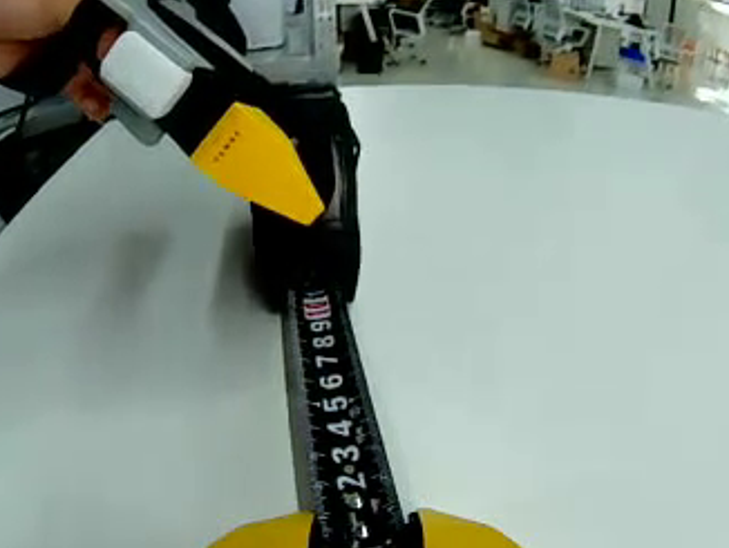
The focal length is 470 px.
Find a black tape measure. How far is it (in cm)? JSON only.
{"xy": [332, 412], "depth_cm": 14.2}
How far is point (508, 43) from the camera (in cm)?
458.4
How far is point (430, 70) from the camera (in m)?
3.843
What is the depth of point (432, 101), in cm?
48.3
